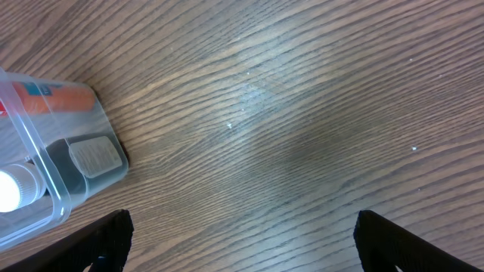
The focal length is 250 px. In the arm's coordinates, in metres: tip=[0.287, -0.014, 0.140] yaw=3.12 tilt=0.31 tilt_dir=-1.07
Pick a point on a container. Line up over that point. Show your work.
Container: pixel (56, 128)
Where the gripper would land: (264, 146)
Gap right in the image ~ -0.165 m
Gap up in the image ~ 0.023 m
Image right, in the arm's axes = (cos(yaw), sin(yaw)) = (cos(3.12), sin(3.12)) = (-1.000, 0.022)
Image up, in the arm's axes = (-sin(yaw), cos(yaw)) = (-0.022, -1.000)
Move = gap right * image right + gap up * image up = -0.165 * (-1.000, 0.022) + 0.023 * (-0.022, -1.000) = (0.164, -0.027) m
Goal = tip + move = (0.287, -0.014) + (0.164, -0.027) = (0.451, -0.041) m
Length of the move = sqrt(0.164**2 + (-0.027)**2) = 0.166 m
Lined up before moving (within 0.02 m)? 0.166 >= 0.02, so no
